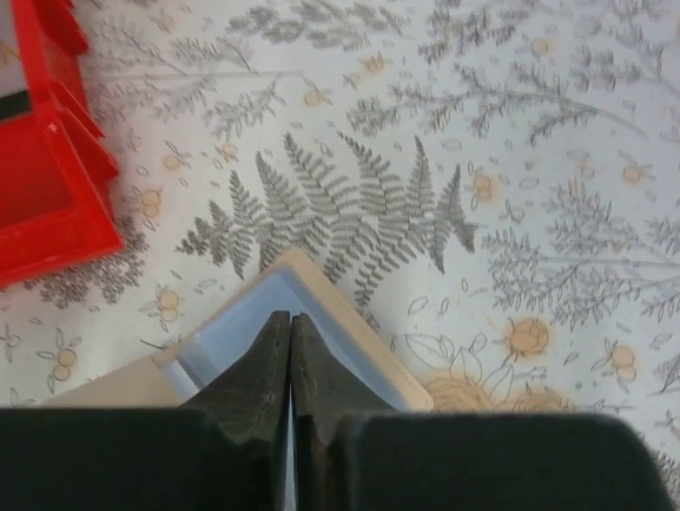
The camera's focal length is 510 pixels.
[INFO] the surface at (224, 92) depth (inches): 11.7
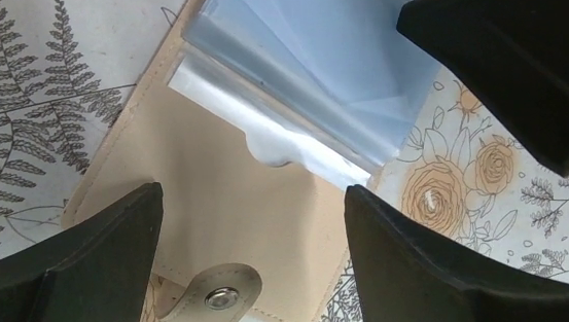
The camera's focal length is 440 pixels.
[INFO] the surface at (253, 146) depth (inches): 6.6
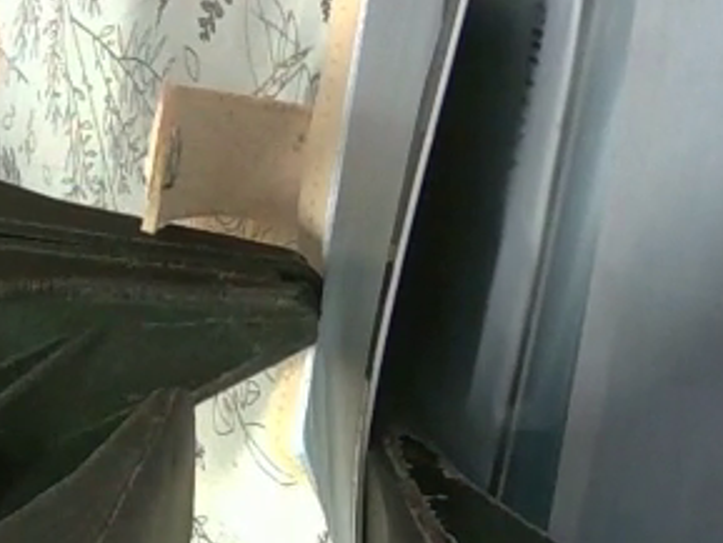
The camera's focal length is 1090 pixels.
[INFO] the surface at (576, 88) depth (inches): 5.5
